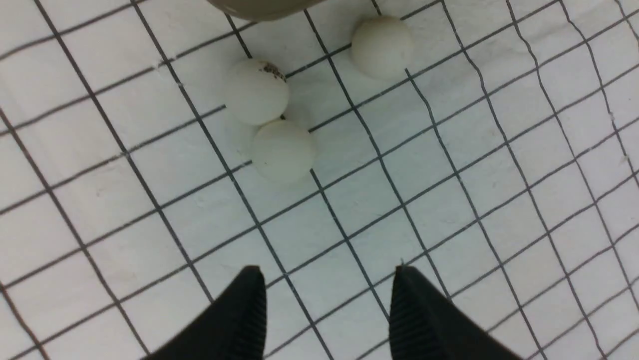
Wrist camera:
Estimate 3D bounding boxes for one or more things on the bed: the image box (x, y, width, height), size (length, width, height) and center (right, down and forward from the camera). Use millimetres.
1. white ball: [351, 16, 64, 64], [35, 33, 37], [37, -80, 289] mm

